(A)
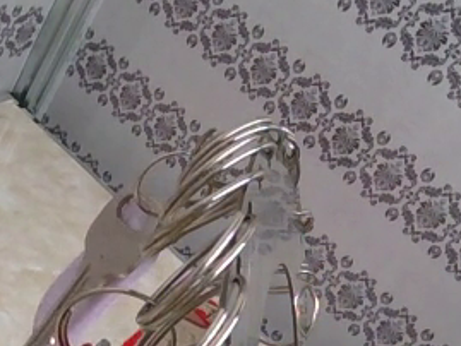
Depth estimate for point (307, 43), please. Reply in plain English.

Its depth is about 745 mm.

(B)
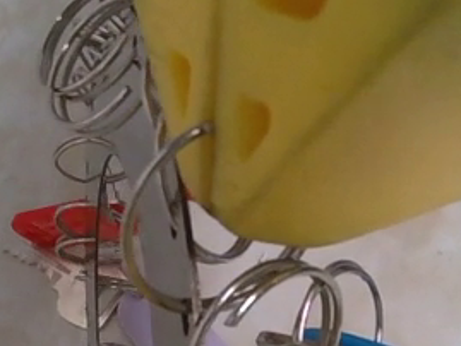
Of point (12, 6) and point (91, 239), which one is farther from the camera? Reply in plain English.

The more distant is point (12, 6).

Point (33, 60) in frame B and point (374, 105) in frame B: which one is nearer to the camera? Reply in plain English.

Point (374, 105) in frame B, it seems.

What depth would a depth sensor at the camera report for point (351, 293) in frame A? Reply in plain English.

The depth is 769 mm.

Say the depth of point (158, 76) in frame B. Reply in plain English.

Point (158, 76) in frame B sits about 72 mm away.

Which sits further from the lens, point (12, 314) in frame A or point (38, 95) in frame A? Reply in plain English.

Point (38, 95) in frame A lies farther out.

